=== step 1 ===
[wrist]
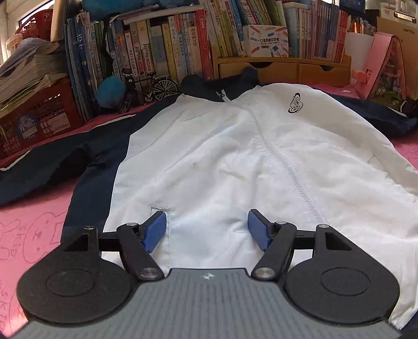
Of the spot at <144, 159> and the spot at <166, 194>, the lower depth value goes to the spot at <166, 194>.
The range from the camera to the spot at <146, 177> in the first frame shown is 198 mm.
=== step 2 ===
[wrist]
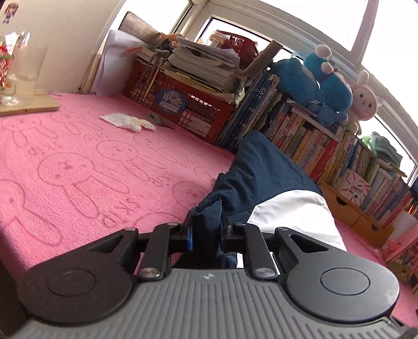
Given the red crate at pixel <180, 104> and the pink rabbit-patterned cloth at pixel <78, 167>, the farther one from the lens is the red crate.
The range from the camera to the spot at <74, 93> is 410 mm.
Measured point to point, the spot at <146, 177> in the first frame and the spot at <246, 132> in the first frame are 142 mm apart.
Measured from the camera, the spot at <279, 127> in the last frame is 581 mm away.
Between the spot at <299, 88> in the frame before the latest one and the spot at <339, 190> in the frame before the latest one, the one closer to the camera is the spot at <339, 190> in the frame before the latest one.
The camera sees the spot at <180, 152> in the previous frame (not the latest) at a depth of 226 mm.
